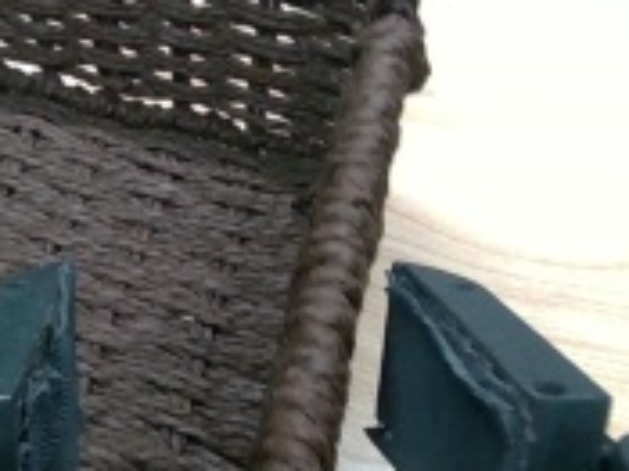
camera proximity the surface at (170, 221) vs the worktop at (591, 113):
The surface at (170, 221)
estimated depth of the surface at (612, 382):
24.4 centimeters
